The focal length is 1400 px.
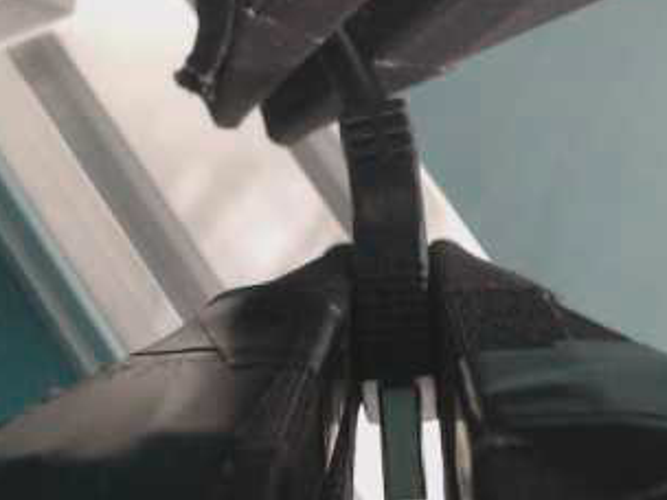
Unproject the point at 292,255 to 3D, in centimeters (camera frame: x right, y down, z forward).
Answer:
(-0.6, 0.1, 21.2)

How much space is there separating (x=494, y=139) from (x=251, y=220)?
0.186ft

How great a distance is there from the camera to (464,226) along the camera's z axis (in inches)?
9.30

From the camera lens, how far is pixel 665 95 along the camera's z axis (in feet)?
0.858

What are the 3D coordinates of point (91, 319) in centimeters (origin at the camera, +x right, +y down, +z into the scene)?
(-3.4, 1.0, 20.1)

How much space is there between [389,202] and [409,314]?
13 mm

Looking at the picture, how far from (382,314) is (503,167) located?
3.84 inches

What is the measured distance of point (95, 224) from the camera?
0.672ft

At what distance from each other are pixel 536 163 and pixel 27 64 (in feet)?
0.299

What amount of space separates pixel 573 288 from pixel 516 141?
0.029m

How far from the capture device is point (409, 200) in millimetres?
156

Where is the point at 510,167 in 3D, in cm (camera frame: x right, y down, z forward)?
(3.1, -1.5, 24.7)

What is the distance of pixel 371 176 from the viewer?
0.157m

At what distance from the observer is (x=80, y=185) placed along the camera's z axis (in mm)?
206

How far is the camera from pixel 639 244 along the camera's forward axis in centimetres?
24.8

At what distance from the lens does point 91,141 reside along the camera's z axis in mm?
209

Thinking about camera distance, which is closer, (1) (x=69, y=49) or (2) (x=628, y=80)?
(1) (x=69, y=49)

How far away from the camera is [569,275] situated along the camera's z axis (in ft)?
0.794
